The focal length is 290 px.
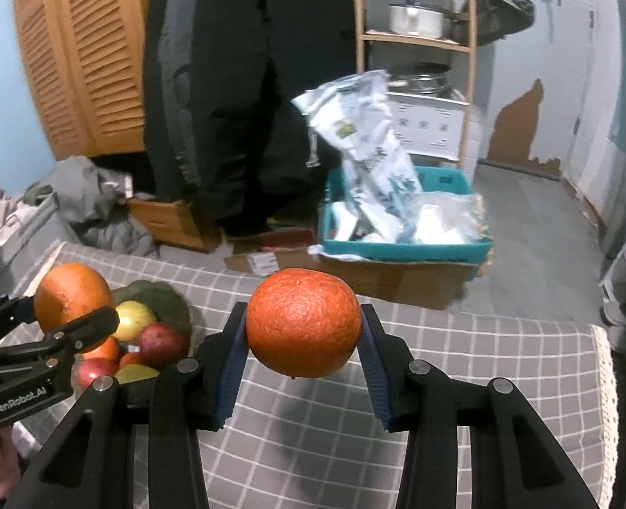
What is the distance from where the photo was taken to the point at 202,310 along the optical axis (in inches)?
16.75

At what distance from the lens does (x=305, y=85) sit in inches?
20.65

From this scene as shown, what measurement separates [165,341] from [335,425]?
0.786 ft

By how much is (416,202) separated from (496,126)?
122.2 cm

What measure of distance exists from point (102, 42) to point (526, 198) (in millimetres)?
1879

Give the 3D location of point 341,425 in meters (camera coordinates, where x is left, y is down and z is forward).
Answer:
(-0.035, 0.207, 0.309)

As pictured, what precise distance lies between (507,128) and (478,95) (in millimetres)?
655

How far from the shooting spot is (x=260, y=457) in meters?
0.27

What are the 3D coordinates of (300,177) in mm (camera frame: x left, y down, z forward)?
(28, -175, 648)

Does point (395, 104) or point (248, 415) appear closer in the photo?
point (248, 415)

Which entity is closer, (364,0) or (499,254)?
(364,0)

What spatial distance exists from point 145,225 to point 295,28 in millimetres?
879

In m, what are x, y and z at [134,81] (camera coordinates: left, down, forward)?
(0.483, -0.462, 0.574)

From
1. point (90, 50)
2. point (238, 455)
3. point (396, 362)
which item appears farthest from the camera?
point (90, 50)

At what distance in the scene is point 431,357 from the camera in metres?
0.36

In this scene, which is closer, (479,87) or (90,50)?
(90,50)

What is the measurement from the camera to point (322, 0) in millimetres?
534

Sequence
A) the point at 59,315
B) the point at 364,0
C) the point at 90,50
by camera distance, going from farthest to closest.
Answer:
the point at 364,0 → the point at 90,50 → the point at 59,315

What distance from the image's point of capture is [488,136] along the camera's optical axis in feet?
4.32

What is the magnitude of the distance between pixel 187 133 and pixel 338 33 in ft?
1.46

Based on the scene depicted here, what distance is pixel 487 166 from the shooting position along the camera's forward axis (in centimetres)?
142.3

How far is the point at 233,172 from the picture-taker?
0.61 m

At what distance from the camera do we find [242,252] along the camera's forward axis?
0.90 metres
